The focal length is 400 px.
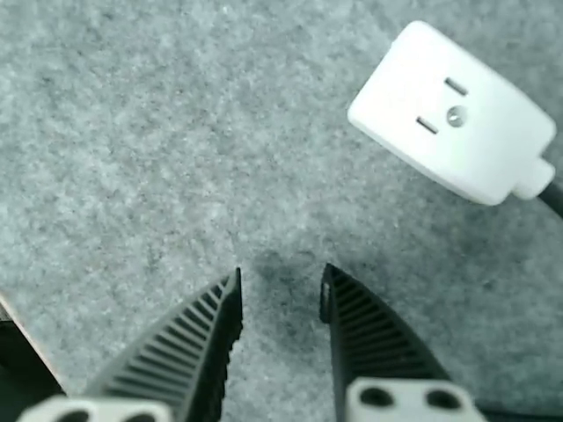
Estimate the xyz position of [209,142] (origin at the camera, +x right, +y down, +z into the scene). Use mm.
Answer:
(-22, -21, 123)

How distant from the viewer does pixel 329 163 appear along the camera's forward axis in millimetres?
122

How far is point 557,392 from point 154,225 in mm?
144

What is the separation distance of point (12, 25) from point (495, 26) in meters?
0.14

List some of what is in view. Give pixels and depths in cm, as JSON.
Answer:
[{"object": "white outlet", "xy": [454, 113], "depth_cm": 10.0}]

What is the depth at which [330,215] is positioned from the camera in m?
0.12

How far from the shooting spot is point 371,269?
0.13 m

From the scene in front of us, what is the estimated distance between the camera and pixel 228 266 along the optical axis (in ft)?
0.42

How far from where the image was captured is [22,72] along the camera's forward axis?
12.2 cm

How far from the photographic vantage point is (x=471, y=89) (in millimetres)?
99

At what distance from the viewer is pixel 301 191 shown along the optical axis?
12.4cm

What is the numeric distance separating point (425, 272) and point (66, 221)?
0.383 feet

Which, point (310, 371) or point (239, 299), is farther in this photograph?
point (310, 371)

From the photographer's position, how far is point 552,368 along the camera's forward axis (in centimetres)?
13.0

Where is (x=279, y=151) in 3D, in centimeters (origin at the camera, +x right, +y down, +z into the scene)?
(0.0, -1.9, 12.2)

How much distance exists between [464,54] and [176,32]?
80 mm
